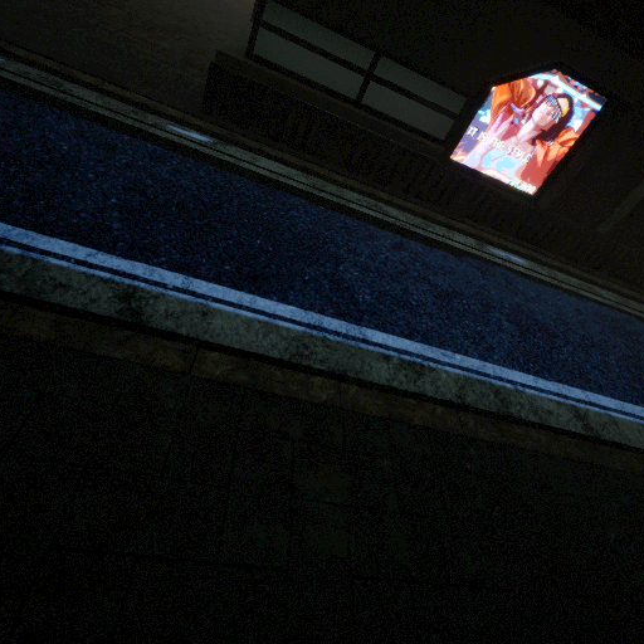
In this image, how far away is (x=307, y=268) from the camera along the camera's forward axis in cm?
471

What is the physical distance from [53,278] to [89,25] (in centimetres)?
715

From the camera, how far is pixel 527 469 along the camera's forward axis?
3803 mm

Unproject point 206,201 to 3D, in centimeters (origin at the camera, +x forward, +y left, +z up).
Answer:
(488, 140, 148)

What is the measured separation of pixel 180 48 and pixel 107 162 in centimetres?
590

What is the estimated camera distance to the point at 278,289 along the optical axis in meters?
4.24

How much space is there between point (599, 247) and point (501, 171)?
10.3ft

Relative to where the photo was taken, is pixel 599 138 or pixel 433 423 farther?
pixel 599 138

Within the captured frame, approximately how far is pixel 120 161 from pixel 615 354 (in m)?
7.68

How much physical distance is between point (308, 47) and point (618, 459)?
280 inches

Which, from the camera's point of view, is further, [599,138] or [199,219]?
[599,138]

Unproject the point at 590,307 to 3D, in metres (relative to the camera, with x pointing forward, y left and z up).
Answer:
(7.34, -5.03, 0.29)

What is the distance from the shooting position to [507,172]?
7.39 m

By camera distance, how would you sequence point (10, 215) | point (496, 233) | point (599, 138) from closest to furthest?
point (10, 215) → point (599, 138) → point (496, 233)

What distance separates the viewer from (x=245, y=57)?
6316 mm

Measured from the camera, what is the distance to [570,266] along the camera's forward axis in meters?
8.55

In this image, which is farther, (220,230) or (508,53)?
(508,53)

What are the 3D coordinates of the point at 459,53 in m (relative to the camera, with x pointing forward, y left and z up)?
(6.02, -2.20, 4.29)

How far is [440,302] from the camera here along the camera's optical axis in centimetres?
535

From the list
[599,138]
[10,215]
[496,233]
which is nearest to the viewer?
[10,215]

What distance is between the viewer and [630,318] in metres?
7.75

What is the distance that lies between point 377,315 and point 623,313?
6.23 meters

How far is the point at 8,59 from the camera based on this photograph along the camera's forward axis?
5.51m
